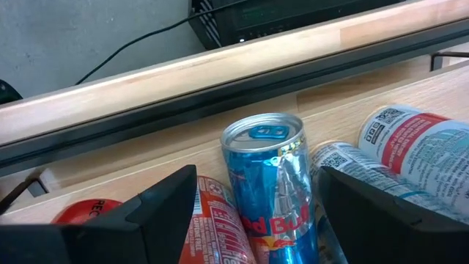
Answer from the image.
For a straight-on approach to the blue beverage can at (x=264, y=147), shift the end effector 5mm right and 5mm up.
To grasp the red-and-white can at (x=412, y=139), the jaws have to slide right.
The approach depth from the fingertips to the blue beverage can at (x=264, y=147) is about 23mm.
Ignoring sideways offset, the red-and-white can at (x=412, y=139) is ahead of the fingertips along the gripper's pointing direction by 45mm.
